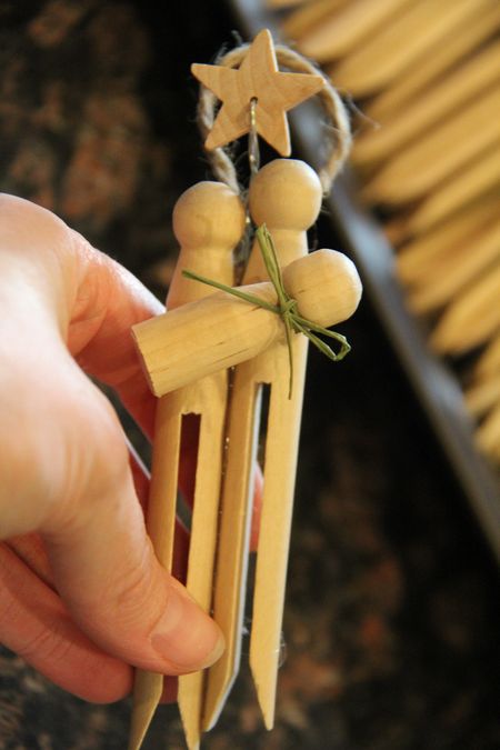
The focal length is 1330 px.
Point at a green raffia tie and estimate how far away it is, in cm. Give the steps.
Location: (282, 305)
Opposite edges: (191, 271), (336, 360)
Size in the image = √((336 - 191)² + (360 - 271)²) = 170 px
True size ≈ 2.7 cm
Distance = focal length × true size / size in the image = 1330 × 2.7 / 170 = 21.1 cm
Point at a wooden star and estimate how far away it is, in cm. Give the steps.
Location: (259, 89)
Opposite edges: (207, 138), (321, 76)
Size in the image = √((321 - 207)² + (138 - 76)²) = 130 px
True size ≈ 2.2 cm
Distance = focal length × true size / size in the image = 1330 × 2.2 / 130 = 22.5 cm
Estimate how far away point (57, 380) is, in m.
0.188
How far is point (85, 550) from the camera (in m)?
0.200
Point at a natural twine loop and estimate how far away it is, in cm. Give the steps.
Location: (325, 97)
Opposite edges: (198, 106), (350, 128)
Size in the image = √((350 - 198)² + (128 - 106)²) = 154 px
True size ≈ 2.7 cm
Distance = focal length × true size / size in the image = 1330 × 2.7 / 154 = 23.3 cm
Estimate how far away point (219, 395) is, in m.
0.229
